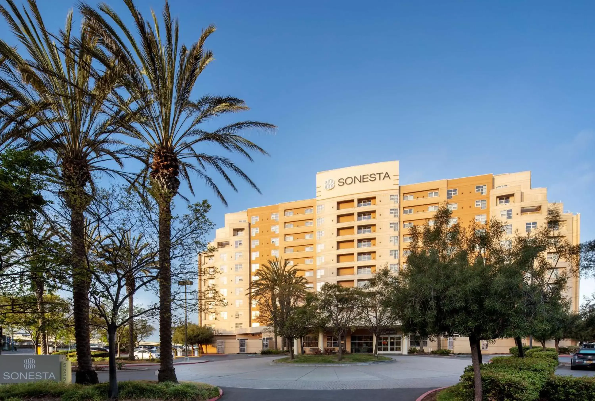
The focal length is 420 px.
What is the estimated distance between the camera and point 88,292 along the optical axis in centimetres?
1594

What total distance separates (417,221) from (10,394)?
61650 mm

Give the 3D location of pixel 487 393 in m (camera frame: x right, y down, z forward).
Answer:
(6.13, 6.22, 13.62)

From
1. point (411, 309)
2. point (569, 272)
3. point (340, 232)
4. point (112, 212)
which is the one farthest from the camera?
point (340, 232)

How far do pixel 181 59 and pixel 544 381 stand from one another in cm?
1988

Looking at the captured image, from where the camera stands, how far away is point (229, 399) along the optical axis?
696 inches

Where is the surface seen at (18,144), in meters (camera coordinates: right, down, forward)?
(-12.70, -2.54, 19.28)

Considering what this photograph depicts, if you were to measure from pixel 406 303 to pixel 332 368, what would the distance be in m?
20.6

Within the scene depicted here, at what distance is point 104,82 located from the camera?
62.3ft

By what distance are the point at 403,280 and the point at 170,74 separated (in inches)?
549

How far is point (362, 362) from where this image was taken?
36.7 metres

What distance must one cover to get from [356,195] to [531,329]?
61125 mm

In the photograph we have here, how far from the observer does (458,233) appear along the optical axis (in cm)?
1708

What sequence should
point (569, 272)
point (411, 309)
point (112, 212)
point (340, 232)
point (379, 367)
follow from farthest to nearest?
1. point (340, 232)
2. point (379, 367)
3. point (569, 272)
4. point (112, 212)
5. point (411, 309)

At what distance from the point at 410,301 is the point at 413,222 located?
58.2m

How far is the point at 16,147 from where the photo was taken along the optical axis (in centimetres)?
1775

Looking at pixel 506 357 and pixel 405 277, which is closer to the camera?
pixel 405 277

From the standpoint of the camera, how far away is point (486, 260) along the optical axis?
1638cm

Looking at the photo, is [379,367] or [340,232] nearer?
[379,367]

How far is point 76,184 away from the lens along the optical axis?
16.8 meters

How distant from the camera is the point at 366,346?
67.3 meters

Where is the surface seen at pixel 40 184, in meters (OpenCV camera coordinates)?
(-8.44, -0.51, 13.92)
